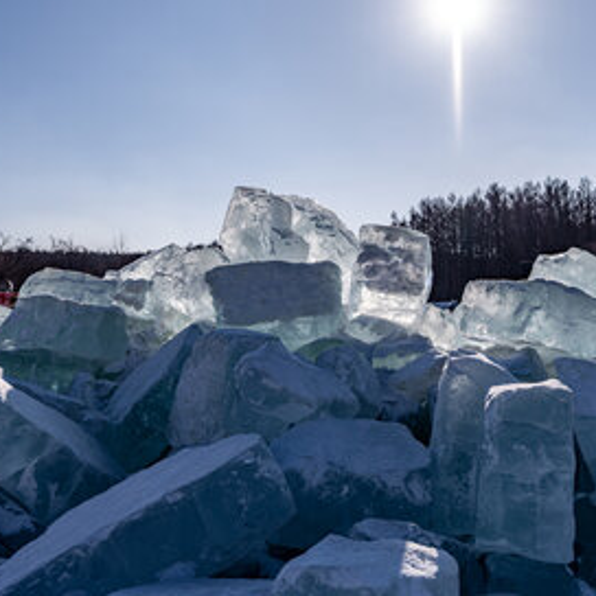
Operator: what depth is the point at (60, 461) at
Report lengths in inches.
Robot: Close to 104.5 in.
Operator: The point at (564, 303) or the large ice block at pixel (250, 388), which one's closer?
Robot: It's the large ice block at pixel (250, 388).
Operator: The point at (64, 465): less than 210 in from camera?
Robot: Yes
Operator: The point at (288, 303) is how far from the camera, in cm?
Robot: 361.0 cm or so.
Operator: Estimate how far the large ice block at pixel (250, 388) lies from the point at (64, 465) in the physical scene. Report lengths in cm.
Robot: It's about 64.9 cm.
